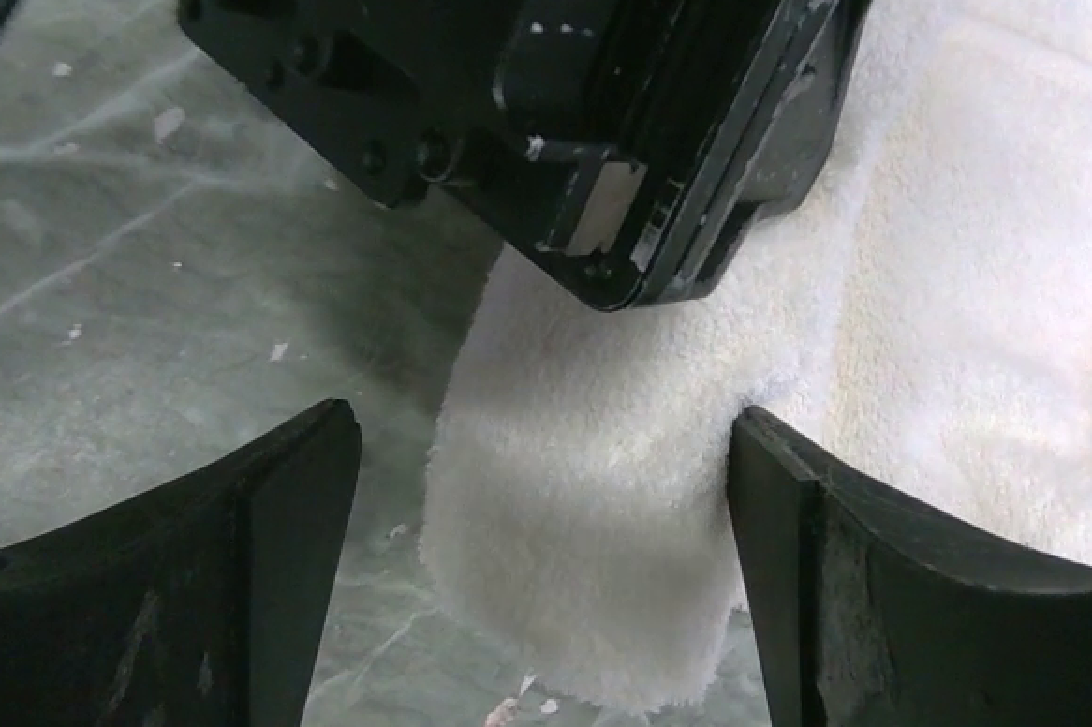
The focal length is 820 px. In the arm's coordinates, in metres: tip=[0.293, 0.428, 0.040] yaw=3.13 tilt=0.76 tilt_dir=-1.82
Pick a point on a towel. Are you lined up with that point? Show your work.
Towel: at (950, 317)
Spot straight below the gripper: (539, 426)
Error right in the picture ≈ 0.096 m
Error up in the picture ≈ 0.016 m
Picture right, in the arm's axes = (cos(yaw), sin(yaw)) = (cos(3.13), sin(3.13)) = (-1.000, 0.012)
Picture up, in the arm's axes = (-sin(yaw), cos(yaw)) = (-0.012, -1.000)
Move = error right × picture right + error up × picture up = 0.096 × (-1.000, 0.012) + 0.016 × (-0.012, -1.000) = (-0.096, -0.015) m
Goal = tip + move = (0.293, 0.428) + (-0.096, -0.015) = (0.197, 0.413) m
Length of the move = √((-0.096)² + (-0.015)²) = 0.097 m
Lined up (within 0.02 m)? 0.097 ≥ 0.02, so no
